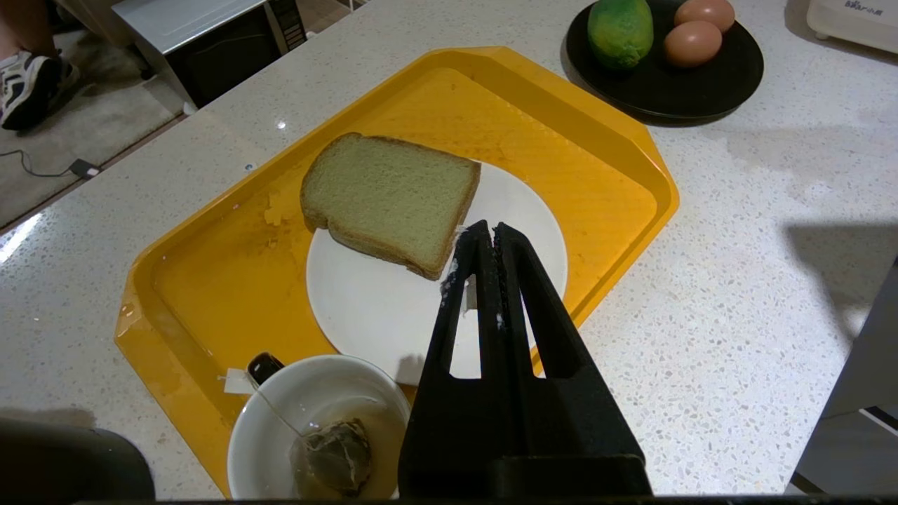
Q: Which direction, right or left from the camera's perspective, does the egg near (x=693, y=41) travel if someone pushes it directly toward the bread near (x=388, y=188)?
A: Left.
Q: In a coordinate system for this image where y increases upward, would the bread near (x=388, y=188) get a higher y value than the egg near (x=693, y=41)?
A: No.
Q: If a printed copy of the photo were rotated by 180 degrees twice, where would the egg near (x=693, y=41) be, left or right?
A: Right.
